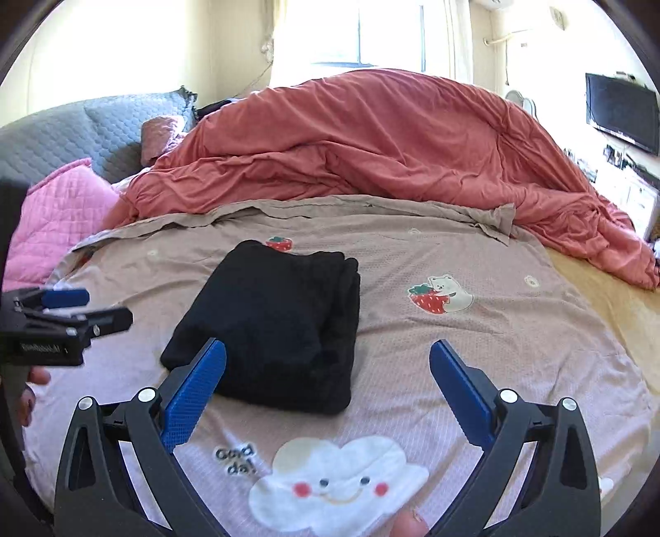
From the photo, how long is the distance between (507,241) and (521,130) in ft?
1.457

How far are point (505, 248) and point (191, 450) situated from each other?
64.5 centimetres

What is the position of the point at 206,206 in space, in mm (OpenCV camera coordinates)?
(-311, -167, 583)

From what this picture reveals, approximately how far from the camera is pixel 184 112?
1317 millimetres

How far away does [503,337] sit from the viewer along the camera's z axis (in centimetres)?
26.6

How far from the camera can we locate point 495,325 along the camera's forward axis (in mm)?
284

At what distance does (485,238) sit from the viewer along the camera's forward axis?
0.499m

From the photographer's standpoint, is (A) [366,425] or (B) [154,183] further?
(B) [154,183]

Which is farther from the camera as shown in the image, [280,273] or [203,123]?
[203,123]

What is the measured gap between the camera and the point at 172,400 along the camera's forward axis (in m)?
0.064

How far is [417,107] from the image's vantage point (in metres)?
0.576

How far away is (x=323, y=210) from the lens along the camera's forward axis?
577 mm

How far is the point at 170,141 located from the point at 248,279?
1.116 m

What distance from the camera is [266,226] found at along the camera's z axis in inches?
21.70

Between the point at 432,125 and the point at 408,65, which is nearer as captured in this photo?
the point at 432,125

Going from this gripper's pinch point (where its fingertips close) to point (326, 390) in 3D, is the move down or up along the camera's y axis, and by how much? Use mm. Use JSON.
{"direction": "down", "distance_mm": 71}

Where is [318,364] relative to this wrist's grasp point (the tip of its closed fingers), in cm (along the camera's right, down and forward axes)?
(-1.0, 4.8, 9.0)

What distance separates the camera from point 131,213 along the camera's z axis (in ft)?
2.202

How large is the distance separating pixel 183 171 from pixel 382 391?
0.728 metres

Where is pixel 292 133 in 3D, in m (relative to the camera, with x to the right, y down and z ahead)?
(-0.092, -0.359, 0.584)

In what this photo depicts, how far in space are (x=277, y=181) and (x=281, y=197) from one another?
46mm

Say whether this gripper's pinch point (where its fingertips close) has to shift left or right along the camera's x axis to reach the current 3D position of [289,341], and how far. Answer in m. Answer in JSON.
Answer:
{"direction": "left", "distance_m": 0.037}

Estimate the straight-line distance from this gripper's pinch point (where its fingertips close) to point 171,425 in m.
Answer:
0.088

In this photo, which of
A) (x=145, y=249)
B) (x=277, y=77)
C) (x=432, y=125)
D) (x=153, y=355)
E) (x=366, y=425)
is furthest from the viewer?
(x=277, y=77)

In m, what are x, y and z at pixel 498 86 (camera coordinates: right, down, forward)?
(2.050, -2.225, 1.881)

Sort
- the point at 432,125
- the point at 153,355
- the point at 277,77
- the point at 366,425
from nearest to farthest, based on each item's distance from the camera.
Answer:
the point at 366,425 → the point at 153,355 → the point at 432,125 → the point at 277,77

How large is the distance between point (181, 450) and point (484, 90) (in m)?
1.057
